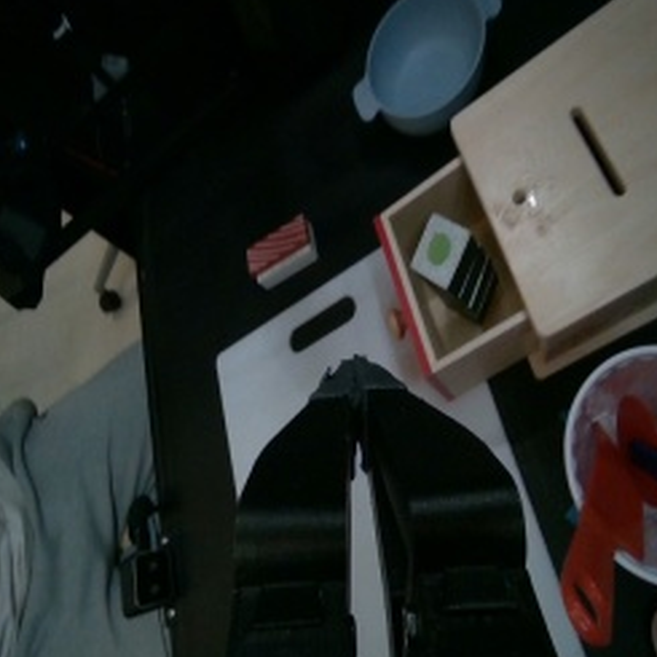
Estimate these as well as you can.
Give the depth of point [172, 398] relative to the camera.
1) 96.4 centimeters 2) 49.5 centimeters
2) 49.5 centimeters
Work out how much farther point [347, 296] lies from the camera than point [585, 108] does.
1) 16.0 centimeters 2) 9.7 centimeters
1) 16.0 centimeters
Give me the range from the camera to point [317, 197].
1) 96.8 centimeters 2) 45.3 centimeters 3) 141.3 centimeters 4) 66.2 centimeters
2) 45.3 centimeters
Point [443, 470] or point [398, 349], which one's closer?
1) point [398, 349] 2) point [443, 470]
2) point [443, 470]
how far away is point [524, 529] from the camera in this shot
1) 14.6 centimeters 2) 30.0 centimeters 3) 7.1 centimeters 4) 61.8 centimeters
3) 7.1 centimeters
